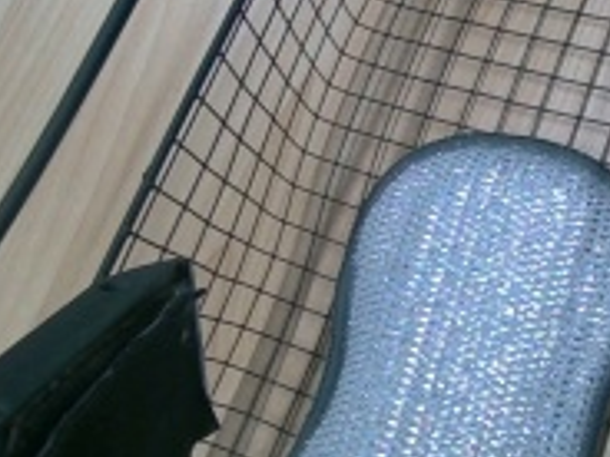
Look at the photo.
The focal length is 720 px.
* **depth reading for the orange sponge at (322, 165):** not found
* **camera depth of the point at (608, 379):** 0.188 meters
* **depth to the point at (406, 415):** 0.202 meters
